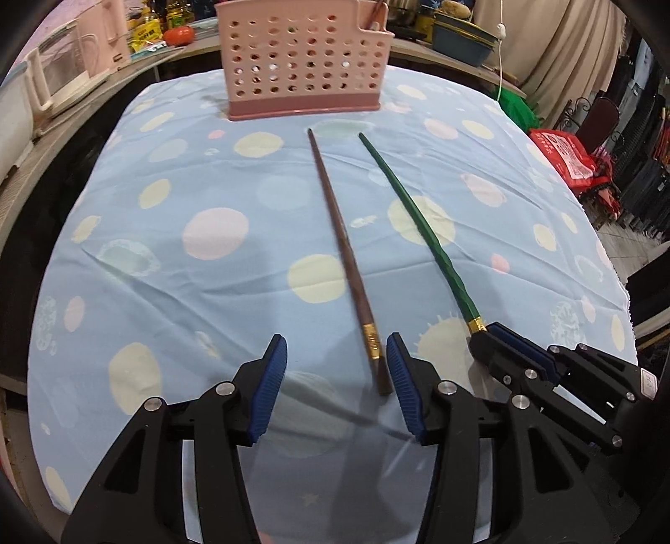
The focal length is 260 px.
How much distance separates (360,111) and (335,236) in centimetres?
18.9

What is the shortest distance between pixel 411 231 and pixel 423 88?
13.55 inches

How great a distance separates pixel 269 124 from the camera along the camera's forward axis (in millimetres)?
235

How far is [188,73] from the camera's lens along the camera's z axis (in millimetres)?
482

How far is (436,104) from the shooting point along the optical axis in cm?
30.7

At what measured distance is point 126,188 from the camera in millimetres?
180

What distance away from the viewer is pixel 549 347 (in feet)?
0.346

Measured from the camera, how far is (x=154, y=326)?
12.6 cm

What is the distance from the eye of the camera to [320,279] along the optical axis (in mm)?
152

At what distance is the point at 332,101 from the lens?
0.246 m

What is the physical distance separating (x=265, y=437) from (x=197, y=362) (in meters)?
0.054

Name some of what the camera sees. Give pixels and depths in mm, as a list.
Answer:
- light blue tablecloth [166, 209]: 169 mm
- utensil holder [305, 62]: 197 mm
- brown chopstick [336, 227]: 172 mm
- green chopstick [427, 234]: 174 mm

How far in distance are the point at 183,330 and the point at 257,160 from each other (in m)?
0.152

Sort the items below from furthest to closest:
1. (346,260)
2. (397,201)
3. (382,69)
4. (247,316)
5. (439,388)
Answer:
(382,69) → (397,201) → (346,260) → (247,316) → (439,388)

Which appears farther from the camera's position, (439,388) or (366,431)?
(366,431)

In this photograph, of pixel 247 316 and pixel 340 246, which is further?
pixel 340 246

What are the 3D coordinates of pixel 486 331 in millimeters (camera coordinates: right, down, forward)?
(88, 35, 129)

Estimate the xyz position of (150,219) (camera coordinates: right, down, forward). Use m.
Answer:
(-0.147, -0.041, 0.164)
